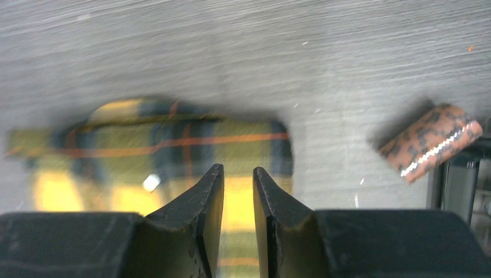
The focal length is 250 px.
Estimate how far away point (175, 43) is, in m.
0.246
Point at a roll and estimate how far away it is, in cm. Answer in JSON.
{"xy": [431, 142], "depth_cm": 20.9}
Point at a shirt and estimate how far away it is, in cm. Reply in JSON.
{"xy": [174, 145], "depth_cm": 23.1}
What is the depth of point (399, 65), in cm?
22.8
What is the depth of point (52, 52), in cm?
26.4
